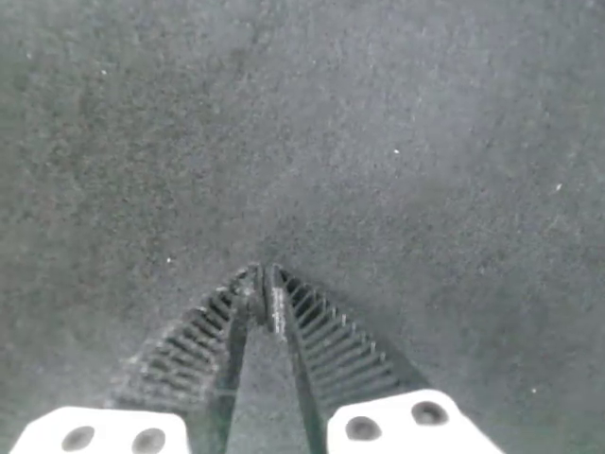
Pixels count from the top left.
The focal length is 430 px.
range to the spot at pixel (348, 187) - 12.1 cm
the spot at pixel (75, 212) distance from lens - 11.9 cm
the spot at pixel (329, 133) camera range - 11.8 cm
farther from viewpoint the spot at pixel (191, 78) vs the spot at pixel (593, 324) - The spot at pixel (593, 324)
